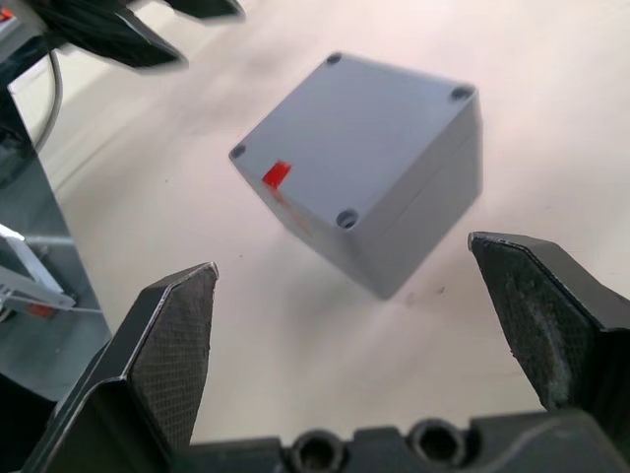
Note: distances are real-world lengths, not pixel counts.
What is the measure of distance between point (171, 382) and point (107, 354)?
0.014 meters

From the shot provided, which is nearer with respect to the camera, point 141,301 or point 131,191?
point 141,301

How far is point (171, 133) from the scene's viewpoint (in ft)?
0.984

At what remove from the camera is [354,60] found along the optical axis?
169 mm

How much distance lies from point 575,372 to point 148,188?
26.9 centimetres

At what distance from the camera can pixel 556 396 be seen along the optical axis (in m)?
0.070

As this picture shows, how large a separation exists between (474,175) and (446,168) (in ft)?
0.088

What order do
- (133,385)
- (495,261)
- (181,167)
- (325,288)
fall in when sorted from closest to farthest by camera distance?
(133,385)
(495,261)
(325,288)
(181,167)

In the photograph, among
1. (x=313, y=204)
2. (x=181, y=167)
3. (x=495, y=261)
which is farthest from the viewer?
(x=181, y=167)

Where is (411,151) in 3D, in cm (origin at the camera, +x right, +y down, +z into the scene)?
(3.2, -2.9, 13.0)

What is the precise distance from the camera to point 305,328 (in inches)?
6.74

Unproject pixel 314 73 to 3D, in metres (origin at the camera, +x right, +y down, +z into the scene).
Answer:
(-0.002, -0.075, 0.174)

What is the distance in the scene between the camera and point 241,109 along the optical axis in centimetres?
28.4

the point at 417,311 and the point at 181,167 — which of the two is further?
the point at 181,167

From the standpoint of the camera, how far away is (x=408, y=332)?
15.5 cm

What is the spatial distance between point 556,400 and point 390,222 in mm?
76

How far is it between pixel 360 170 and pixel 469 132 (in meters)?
0.044

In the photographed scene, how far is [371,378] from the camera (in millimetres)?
150

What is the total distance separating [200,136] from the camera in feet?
0.929

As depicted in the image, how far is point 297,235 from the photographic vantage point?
0.191 m

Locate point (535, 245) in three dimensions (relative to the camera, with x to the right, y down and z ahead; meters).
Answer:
(0.045, 0.002, 0.078)

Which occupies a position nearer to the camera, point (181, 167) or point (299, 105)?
point (299, 105)

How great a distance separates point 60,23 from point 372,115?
171 mm
